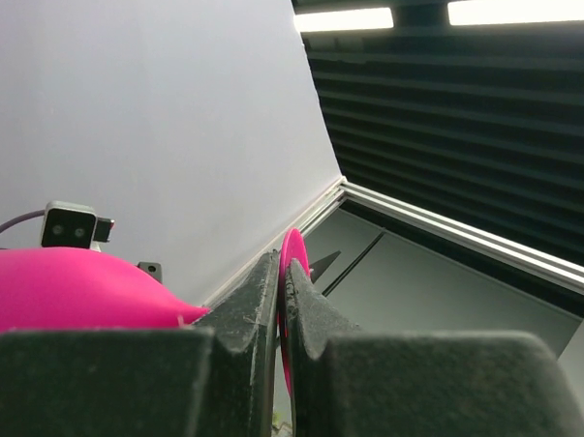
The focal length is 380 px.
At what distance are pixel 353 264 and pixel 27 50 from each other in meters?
3.061

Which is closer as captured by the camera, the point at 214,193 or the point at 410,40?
the point at 214,193

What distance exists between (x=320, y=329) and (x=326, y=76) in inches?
112.72

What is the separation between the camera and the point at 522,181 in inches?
93.71

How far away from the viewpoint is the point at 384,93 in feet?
8.478

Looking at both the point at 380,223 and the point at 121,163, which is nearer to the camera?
the point at 121,163

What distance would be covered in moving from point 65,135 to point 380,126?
257.4 centimetres

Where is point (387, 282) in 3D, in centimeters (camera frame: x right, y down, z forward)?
(78.6, 52.8, 313.1)

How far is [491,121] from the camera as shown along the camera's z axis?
224.9cm

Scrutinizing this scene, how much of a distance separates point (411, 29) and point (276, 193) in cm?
176.7

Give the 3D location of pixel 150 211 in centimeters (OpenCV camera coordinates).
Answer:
(-25.7, -1.3, 68.4)

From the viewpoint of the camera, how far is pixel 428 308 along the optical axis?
9.436 feet

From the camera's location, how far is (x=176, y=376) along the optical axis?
3.2 cm

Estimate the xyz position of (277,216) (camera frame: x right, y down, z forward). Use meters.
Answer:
(-0.034, -0.006, 0.885)

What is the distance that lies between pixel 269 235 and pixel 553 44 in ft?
5.888

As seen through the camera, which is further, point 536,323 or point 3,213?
point 536,323

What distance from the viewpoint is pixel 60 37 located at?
0.515m

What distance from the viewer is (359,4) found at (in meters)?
2.104

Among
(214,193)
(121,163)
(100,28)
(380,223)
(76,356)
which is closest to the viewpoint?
(76,356)

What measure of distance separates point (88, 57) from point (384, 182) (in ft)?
9.227

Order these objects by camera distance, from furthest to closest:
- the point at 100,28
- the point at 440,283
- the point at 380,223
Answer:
the point at 380,223 > the point at 440,283 > the point at 100,28

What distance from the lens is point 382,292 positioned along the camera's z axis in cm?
308.6

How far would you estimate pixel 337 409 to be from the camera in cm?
3.1
